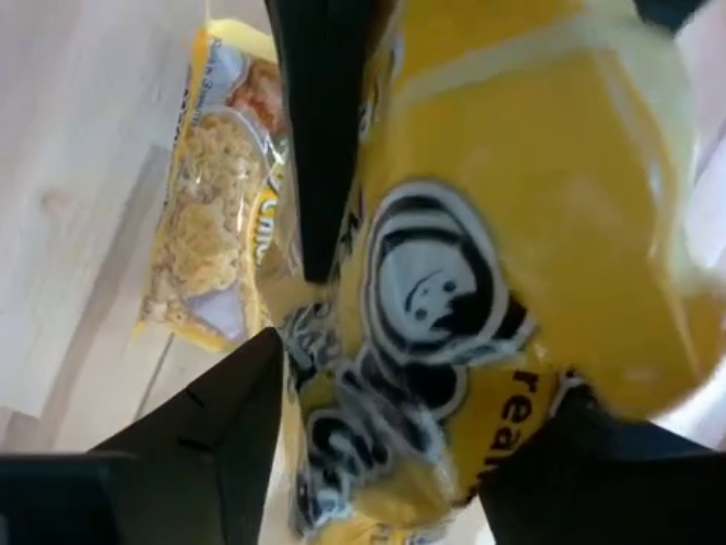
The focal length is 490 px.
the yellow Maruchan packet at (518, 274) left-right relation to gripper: Right
